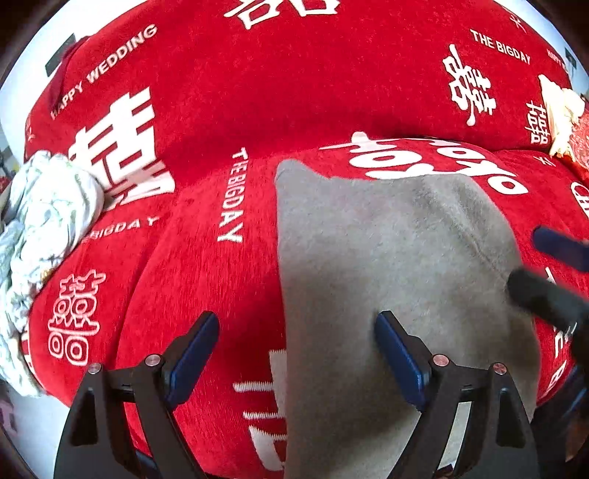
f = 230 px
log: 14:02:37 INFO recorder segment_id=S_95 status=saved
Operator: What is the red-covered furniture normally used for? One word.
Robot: Sitting
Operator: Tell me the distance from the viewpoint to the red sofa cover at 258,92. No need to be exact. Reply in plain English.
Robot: That's 32 cm.
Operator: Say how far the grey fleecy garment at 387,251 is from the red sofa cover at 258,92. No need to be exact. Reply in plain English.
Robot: Roughly 35 cm in a straight line.
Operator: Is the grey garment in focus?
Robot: Yes, fairly sharp
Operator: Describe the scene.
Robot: A grey fleecy garment is draped over a seat covered in red fabric with white lettering and Chinese-style characters. A pale bluish crumpled cloth lies at the left, and a cream item is at the upper right. Dark gripper fingers with blue pads reach in from the bottom and right.
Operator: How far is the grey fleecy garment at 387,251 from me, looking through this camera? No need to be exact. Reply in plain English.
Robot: I'd say 15 cm.
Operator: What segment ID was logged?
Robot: S_95
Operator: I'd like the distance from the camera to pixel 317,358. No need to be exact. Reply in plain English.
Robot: It's 11 cm away.
